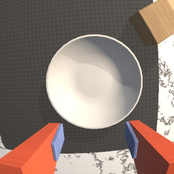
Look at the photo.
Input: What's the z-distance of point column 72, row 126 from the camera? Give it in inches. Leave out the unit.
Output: 12.9
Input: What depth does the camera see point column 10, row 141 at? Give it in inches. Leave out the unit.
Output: 13.6
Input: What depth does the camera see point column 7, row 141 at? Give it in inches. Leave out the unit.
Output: 13.6
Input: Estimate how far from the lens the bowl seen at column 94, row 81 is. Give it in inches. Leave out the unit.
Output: 11.8
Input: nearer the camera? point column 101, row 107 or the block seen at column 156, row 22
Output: block seen at column 156, row 22
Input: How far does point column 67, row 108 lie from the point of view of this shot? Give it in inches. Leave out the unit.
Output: 11.5
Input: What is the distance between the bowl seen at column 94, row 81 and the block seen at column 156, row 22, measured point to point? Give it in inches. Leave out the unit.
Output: 6.3
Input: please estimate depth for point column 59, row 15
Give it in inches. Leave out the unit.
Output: 10.8
